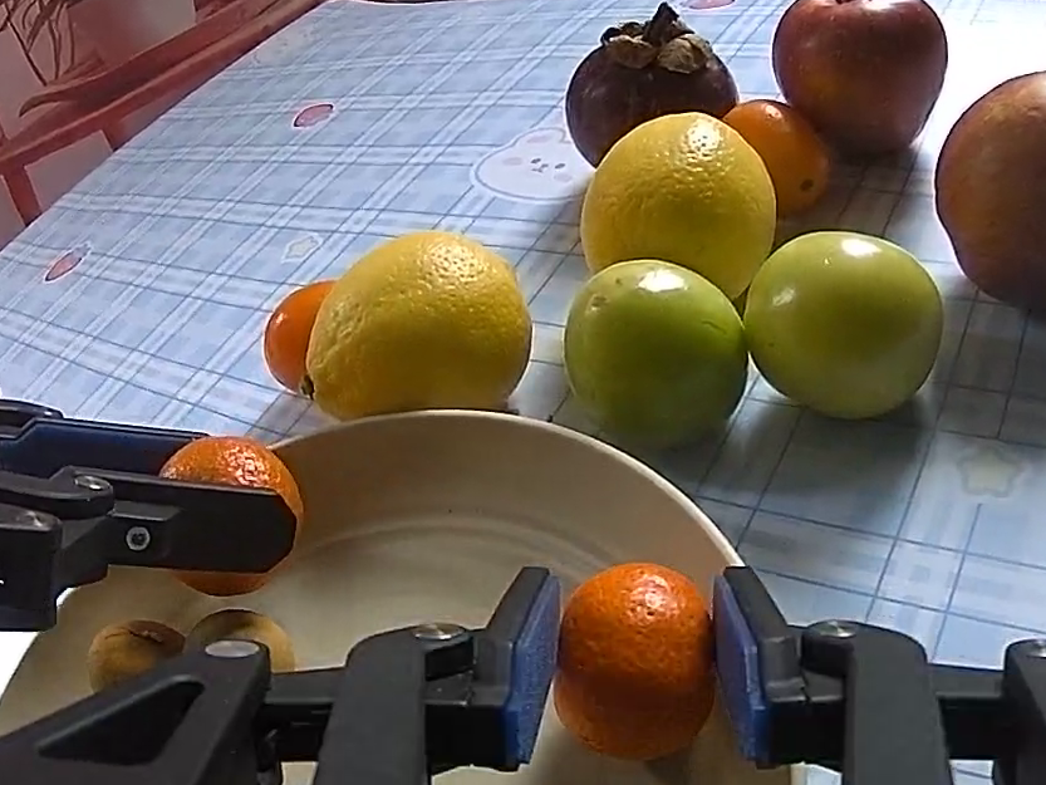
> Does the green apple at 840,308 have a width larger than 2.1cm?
Yes
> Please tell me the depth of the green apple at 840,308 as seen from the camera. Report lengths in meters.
0.215m
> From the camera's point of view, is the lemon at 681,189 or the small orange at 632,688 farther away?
The lemon
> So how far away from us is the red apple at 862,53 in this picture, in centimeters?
28.9cm
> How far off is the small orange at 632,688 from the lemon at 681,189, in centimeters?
15.2cm
